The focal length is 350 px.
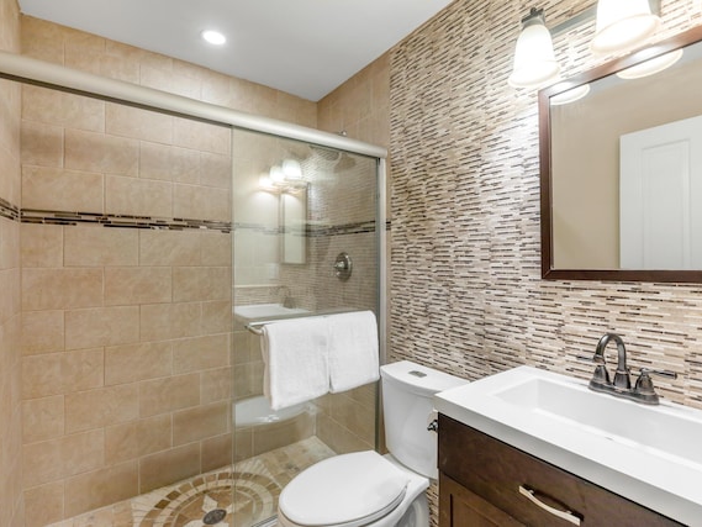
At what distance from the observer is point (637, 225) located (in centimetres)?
103

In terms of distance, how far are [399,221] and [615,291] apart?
40.5 inches

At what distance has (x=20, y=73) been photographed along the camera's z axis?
114 cm

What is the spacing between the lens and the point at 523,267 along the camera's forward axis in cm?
129

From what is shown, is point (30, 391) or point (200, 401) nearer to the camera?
point (30, 391)

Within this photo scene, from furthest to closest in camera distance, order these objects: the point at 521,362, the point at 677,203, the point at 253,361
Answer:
the point at 253,361 > the point at 521,362 > the point at 677,203

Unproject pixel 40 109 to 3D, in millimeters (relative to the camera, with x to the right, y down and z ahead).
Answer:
(-1485, -740, 1762)

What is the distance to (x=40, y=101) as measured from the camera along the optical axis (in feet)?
5.78

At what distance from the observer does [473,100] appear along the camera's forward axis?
1475 millimetres

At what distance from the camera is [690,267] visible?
915mm

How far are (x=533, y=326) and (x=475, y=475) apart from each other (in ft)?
1.90

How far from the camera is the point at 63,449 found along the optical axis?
5.93 ft

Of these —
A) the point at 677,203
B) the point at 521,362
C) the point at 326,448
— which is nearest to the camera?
the point at 677,203

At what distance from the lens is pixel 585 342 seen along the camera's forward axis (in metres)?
1.13

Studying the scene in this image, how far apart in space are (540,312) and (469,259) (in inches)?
14.0

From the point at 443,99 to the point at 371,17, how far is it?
0.53 meters

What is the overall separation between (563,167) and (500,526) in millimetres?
1108

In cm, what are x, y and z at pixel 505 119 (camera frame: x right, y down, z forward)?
(61, -57, 135)

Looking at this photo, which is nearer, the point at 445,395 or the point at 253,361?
the point at 445,395

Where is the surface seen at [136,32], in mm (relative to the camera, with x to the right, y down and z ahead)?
(-1092, -1180, 1853)

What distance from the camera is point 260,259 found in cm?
155

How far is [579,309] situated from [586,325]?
56 mm

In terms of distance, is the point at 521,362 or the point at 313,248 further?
the point at 313,248
